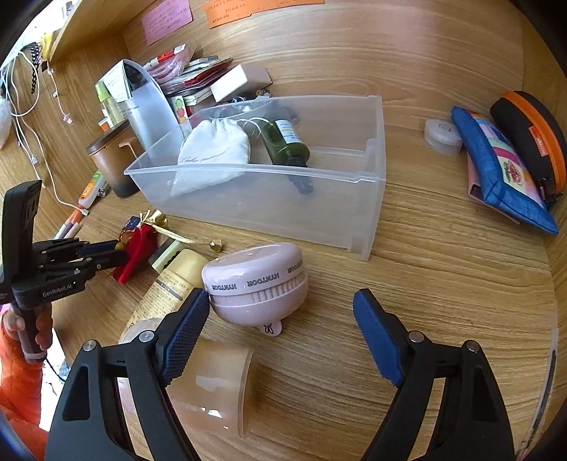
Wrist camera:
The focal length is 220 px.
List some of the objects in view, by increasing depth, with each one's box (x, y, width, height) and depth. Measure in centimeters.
- brown plastic cup: [118, 318, 139, 120]; 7.2 cm
- pink round device: [202, 243, 106, 93]; 10.3 cm
- clear plastic bin: [125, 95, 261, 165]; 12.7 cm
- red velvet pouch: [113, 224, 45, 60]; 18.7 cm
- dark green bottle: [260, 120, 53, 74]; 20.4 cm
- brown plastic cup: [86, 120, 58, 77]; 24.5 cm
- white box: [211, 64, 61, 38]; 25.5 cm
- white fabric pouch: [172, 119, 79, 76]; 25.6 cm

